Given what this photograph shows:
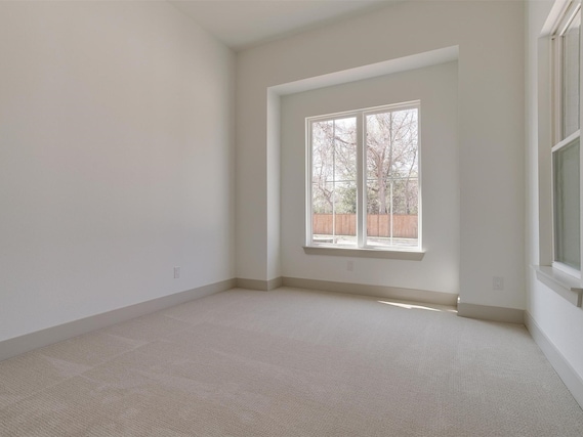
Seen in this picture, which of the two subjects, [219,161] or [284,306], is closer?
[284,306]

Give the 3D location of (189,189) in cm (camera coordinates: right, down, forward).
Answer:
(-116, -32, 365)

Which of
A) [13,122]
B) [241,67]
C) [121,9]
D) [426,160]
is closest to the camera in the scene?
[13,122]

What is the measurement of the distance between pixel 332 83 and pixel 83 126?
2814 millimetres

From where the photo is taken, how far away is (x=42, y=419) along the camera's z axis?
1497 mm

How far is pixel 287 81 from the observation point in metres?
4.03

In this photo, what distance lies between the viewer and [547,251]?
242 cm

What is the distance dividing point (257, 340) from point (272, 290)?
1.71 m

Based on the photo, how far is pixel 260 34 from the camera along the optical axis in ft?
13.0

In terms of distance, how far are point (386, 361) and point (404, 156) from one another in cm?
248

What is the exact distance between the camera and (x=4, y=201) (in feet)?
6.96

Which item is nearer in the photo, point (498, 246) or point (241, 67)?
point (498, 246)

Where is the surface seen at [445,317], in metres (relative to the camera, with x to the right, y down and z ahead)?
(1.44, 0.93, 3.06)

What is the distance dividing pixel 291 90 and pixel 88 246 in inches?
120

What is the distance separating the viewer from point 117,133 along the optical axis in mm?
2858

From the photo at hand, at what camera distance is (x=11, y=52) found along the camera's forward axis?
2.16m

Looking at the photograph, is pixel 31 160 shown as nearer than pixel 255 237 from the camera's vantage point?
Yes

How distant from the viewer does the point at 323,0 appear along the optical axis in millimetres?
3339

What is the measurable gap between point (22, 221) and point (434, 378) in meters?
2.86

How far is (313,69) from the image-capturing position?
3.86m

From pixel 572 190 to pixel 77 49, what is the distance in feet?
12.1

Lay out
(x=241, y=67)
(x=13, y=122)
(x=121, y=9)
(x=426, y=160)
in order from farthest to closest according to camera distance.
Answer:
1. (x=241, y=67)
2. (x=426, y=160)
3. (x=121, y=9)
4. (x=13, y=122)

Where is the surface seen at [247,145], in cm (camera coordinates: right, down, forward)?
(-59, -97, 434)
